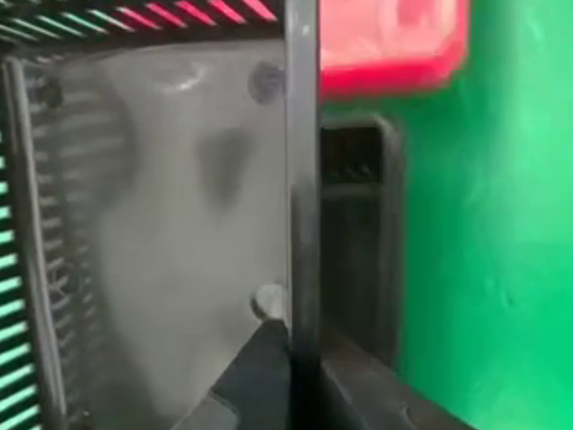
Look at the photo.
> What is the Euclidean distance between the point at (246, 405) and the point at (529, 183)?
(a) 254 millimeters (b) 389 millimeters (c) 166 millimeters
(c) 166 millimeters
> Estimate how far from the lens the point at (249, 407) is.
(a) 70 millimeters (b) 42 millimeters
(a) 70 millimeters
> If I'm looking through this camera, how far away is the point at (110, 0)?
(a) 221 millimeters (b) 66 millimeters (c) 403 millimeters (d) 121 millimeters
(d) 121 millimeters
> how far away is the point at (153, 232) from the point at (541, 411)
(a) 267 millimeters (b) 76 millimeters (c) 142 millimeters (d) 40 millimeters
(c) 142 millimeters
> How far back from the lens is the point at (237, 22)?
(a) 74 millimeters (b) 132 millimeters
(b) 132 millimeters
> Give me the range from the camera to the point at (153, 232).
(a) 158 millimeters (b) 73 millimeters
(a) 158 millimeters
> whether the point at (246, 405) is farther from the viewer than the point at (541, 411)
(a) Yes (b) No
(b) No
